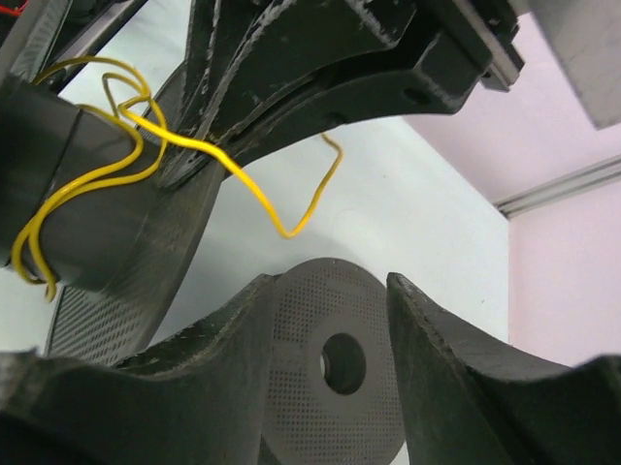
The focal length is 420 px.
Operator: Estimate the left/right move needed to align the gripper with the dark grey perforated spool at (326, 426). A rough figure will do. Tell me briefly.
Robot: Best guess: 4 mm left.
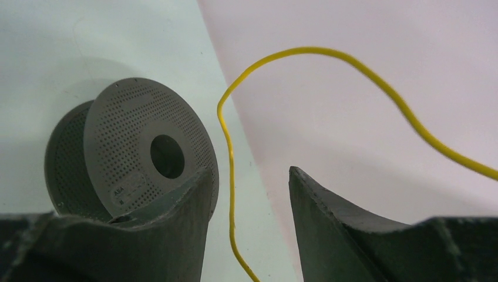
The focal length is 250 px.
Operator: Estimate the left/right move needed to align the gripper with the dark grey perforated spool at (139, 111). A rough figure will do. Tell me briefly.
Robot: Best guess: 123 mm left.
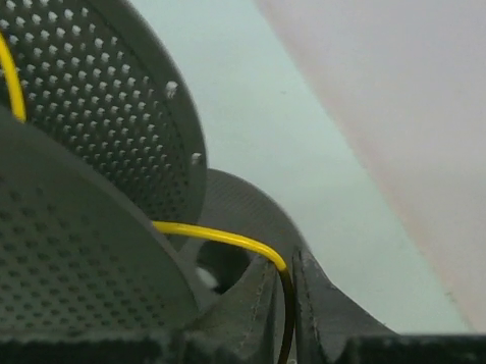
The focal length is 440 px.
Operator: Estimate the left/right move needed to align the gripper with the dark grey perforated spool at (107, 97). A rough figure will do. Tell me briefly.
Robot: Best guess: 55 mm left.
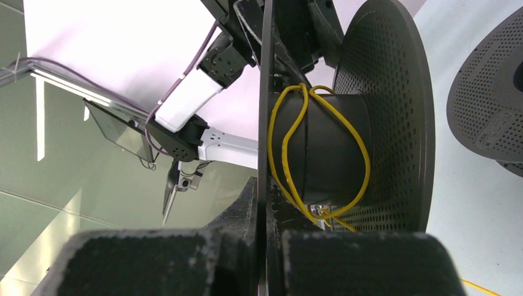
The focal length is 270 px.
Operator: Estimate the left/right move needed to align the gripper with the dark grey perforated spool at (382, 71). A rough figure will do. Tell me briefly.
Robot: Best guess: 72 mm right.
